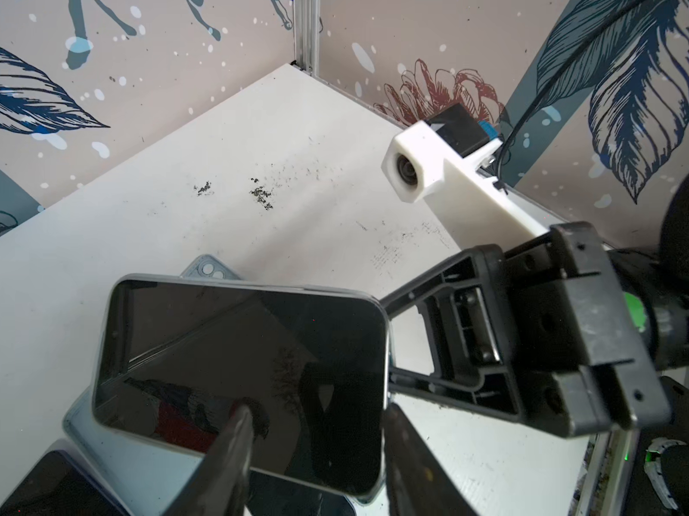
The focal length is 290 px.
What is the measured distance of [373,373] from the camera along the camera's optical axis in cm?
11.6

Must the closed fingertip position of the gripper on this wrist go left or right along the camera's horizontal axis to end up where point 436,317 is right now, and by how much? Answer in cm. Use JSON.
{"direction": "right", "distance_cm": 5.5}

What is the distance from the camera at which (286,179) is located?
18.20 inches

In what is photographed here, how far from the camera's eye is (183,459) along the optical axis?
0.28 m

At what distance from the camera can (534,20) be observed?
0.40m

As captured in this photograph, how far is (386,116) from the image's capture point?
2.100 feet

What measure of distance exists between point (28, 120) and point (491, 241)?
0.54 m

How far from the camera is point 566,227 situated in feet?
0.37

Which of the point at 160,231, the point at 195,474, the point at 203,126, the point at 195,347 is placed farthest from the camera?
the point at 203,126

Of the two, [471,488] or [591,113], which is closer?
[471,488]

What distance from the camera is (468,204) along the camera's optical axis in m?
0.16

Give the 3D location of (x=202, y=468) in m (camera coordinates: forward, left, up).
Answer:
(0.066, 0.034, -0.046)

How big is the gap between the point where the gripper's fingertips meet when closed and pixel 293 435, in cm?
3.0

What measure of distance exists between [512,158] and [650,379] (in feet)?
1.71

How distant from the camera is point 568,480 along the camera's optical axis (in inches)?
12.57

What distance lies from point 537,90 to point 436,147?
1.354 ft

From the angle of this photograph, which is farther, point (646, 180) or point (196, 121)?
point (196, 121)

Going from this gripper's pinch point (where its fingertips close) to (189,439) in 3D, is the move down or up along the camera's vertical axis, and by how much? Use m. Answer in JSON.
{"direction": "down", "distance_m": 0.026}

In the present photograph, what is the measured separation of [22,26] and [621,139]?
0.76m

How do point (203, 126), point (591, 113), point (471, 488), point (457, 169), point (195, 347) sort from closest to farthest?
point (195, 347) < point (457, 169) < point (471, 488) < point (591, 113) < point (203, 126)

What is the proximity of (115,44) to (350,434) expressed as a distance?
54.0cm

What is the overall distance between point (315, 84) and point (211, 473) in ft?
2.13

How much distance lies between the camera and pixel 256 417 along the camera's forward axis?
119 mm

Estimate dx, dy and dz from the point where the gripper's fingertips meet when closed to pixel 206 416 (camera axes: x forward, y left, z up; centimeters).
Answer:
(2.8, 5.2, -1.7)

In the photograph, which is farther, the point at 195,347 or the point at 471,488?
the point at 471,488

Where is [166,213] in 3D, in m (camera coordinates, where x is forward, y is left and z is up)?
(0.406, 0.265, 0.062)

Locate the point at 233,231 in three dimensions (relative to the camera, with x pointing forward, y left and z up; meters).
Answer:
(0.405, 0.161, 0.036)
